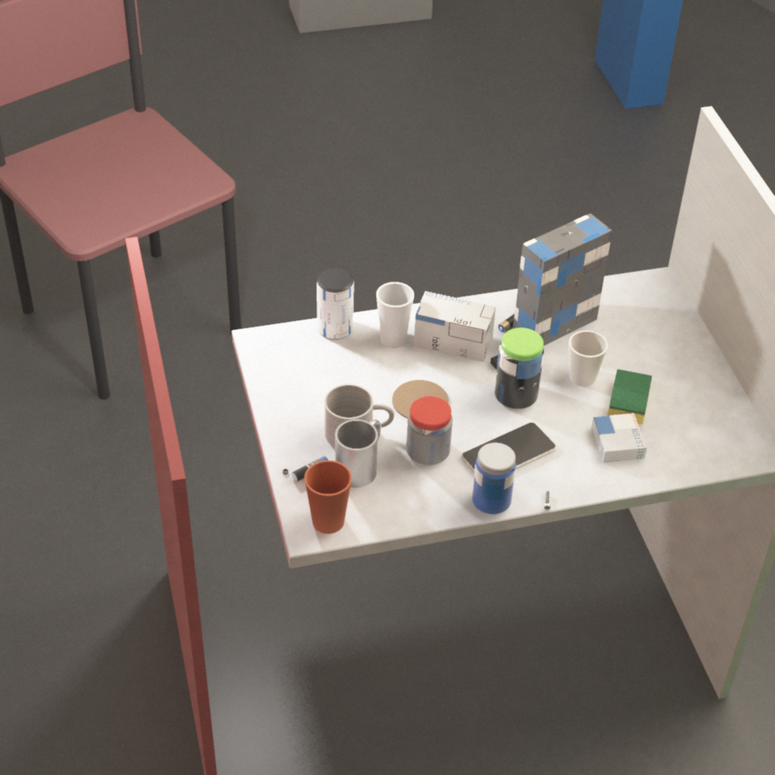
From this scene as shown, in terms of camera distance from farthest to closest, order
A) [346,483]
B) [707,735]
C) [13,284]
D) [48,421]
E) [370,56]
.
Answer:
[370,56], [13,284], [48,421], [707,735], [346,483]

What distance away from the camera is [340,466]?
236.3 centimetres

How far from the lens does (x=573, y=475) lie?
2.501 meters

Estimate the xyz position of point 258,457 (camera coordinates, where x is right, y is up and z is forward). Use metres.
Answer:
(-0.300, -0.163, 3.435)

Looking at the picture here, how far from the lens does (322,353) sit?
2.698m

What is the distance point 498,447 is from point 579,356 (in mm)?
300

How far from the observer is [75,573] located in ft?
10.445

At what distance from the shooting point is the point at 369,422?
244.8 centimetres

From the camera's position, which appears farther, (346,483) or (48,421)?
(48,421)

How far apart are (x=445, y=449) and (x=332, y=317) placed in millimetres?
358

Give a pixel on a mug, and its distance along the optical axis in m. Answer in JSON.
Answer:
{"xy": [349, 408], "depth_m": 2.571}

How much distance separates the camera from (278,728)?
2925 millimetres

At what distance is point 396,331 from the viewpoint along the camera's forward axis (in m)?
2.676

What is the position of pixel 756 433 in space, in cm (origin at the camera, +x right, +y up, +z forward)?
(64.3, -8.0, 258.1)

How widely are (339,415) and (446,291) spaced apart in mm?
1348

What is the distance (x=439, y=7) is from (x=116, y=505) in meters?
2.308

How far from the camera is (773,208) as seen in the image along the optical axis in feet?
8.028

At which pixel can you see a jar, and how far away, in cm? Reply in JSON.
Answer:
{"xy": [494, 478], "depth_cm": 236.7}

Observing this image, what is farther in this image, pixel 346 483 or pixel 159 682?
pixel 159 682
